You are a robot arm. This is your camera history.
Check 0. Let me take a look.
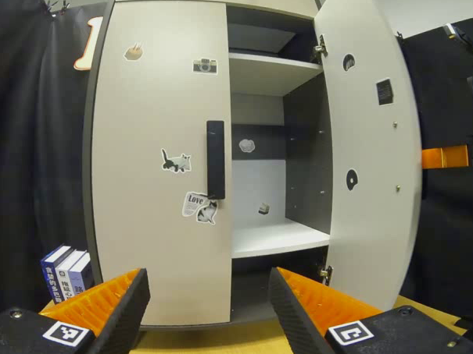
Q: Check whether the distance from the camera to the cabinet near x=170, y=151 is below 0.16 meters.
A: no
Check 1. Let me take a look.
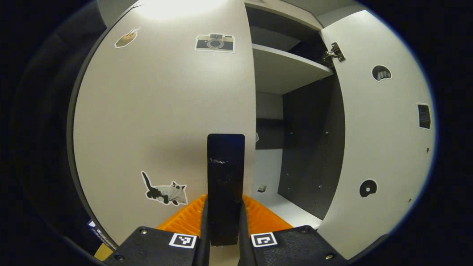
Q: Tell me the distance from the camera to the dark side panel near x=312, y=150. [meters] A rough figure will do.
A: Around 0.34 meters.
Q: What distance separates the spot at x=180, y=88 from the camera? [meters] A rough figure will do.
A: I'd estimate 0.13 meters.
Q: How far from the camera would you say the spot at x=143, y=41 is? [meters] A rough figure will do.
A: 0.12 meters from the camera.
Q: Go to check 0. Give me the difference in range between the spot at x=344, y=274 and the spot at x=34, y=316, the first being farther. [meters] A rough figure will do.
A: By about 0.38 meters.
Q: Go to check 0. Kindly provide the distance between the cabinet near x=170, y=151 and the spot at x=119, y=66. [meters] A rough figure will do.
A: It comes to 0.20 meters.
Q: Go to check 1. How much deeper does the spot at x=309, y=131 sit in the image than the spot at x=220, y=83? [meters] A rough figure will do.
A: About 0.22 meters.
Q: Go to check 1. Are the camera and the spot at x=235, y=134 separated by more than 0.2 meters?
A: no
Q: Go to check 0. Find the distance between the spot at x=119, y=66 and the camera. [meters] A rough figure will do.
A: That's 0.36 meters.
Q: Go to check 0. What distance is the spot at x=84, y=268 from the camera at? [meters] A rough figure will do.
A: The depth is 0.46 meters.
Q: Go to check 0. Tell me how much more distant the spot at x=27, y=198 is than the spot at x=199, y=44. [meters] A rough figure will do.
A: Around 0.22 meters deeper.
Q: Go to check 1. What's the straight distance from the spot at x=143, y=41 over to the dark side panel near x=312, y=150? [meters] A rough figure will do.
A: Looks like 0.43 meters.
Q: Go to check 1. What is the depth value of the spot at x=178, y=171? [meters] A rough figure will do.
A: 0.13 meters from the camera.
